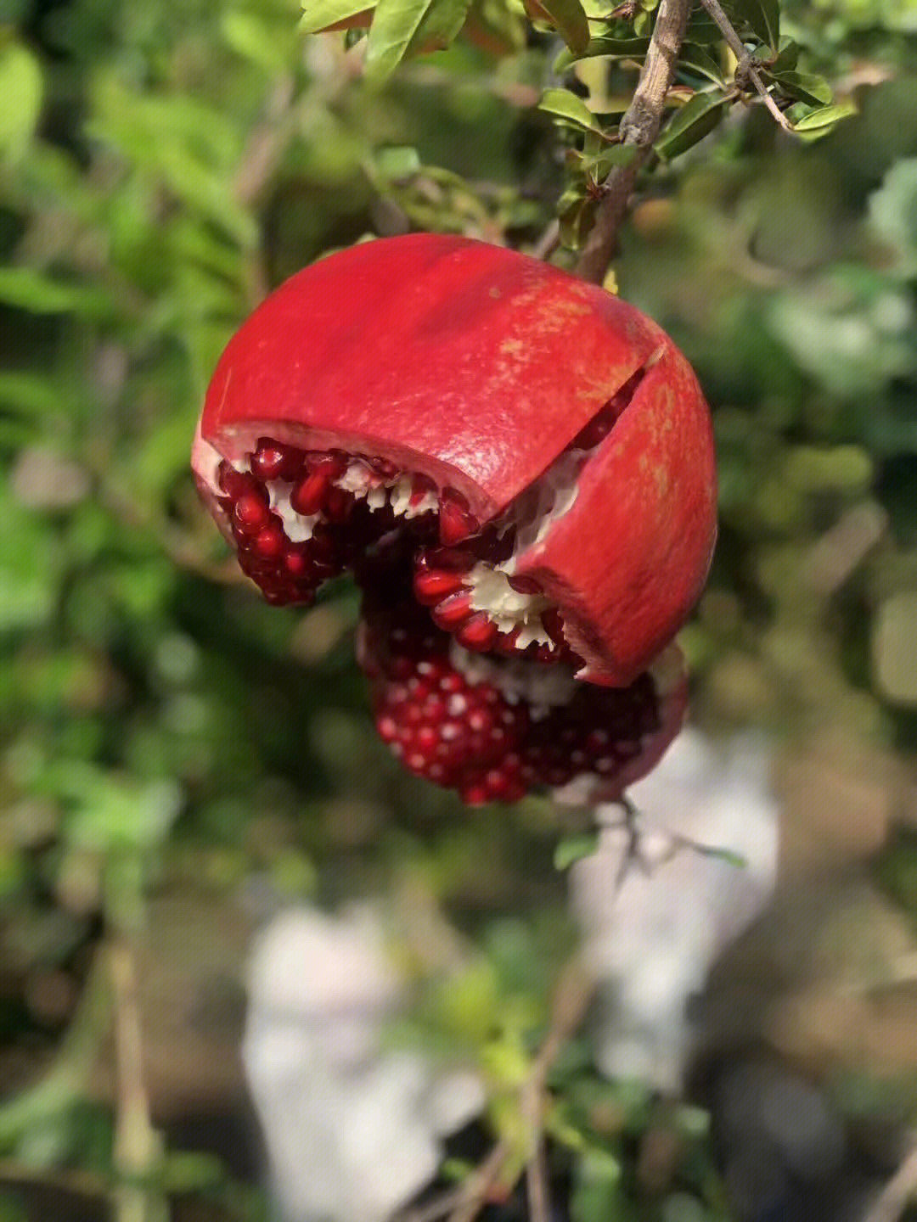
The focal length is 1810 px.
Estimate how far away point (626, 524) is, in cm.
29.0
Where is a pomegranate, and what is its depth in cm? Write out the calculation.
Location: (477, 502)
Opposite edges: (321, 263), (648, 766)
Apparent size = √((648 - 321)² + (766 - 263)²) = 600 px
Actual size ≈ 10.0 cm
Distance from the camera = focal length · actual size / apparent size = 1810 · 10.0 / 600 = 30.2 cm
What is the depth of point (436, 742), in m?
0.372
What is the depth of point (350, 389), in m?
0.289
